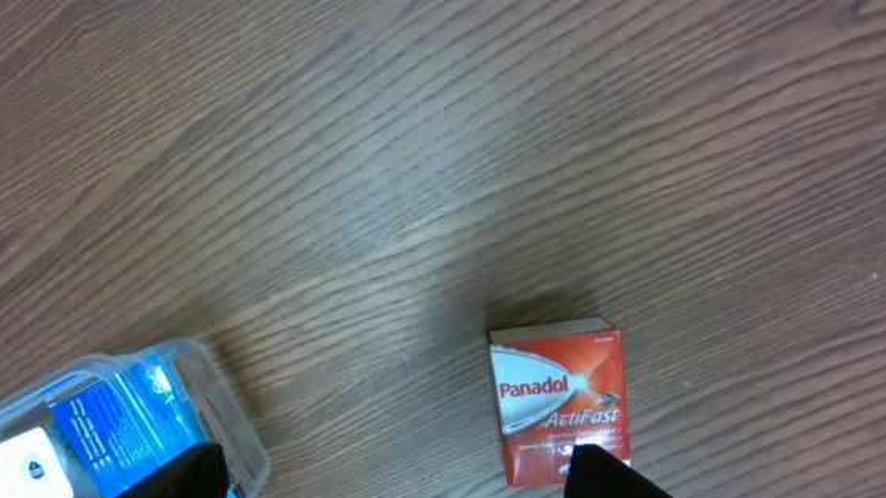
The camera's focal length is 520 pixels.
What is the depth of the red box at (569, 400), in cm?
28.3
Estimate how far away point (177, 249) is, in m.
0.337
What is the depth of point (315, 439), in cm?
34.3
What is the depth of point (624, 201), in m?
0.299
